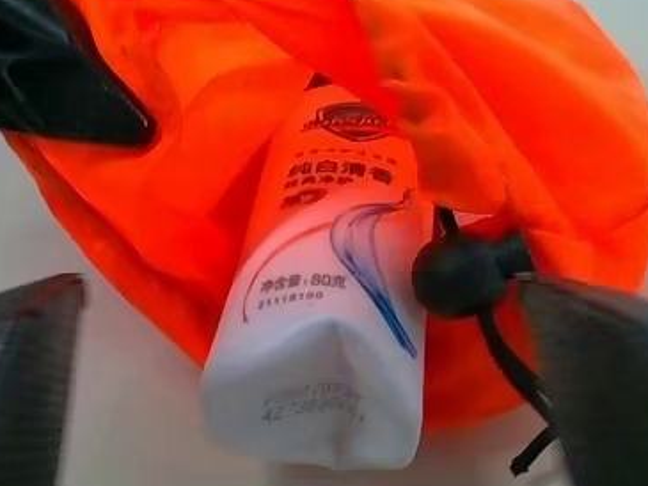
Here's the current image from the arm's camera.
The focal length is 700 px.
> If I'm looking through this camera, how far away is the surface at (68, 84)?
The distance between the lens and the surface at (68, 84) is 122 millimetres.
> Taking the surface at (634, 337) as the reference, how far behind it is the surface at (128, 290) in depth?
The extra depth of the surface at (128, 290) over the surface at (634, 337) is 65 millimetres.
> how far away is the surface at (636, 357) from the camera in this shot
Looking through the camera, the surface at (636, 357) is about 77 millimetres away.
